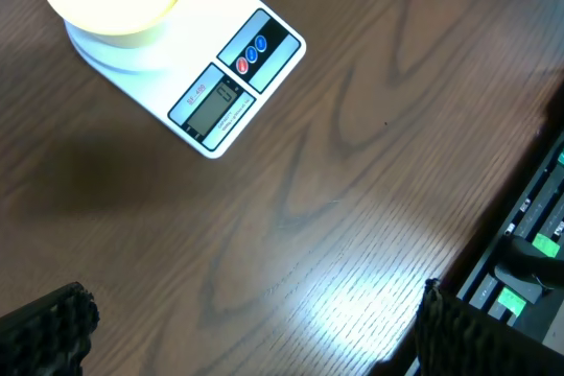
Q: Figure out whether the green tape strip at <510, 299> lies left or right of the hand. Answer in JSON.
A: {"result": "right"}
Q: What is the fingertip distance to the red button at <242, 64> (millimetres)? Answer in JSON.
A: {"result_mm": 277}
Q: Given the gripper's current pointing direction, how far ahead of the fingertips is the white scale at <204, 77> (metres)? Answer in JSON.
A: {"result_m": 0.26}
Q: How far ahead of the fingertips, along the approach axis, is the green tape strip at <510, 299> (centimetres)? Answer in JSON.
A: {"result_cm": 17}
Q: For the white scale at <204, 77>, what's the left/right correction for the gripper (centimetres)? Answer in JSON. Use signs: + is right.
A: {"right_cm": -5}
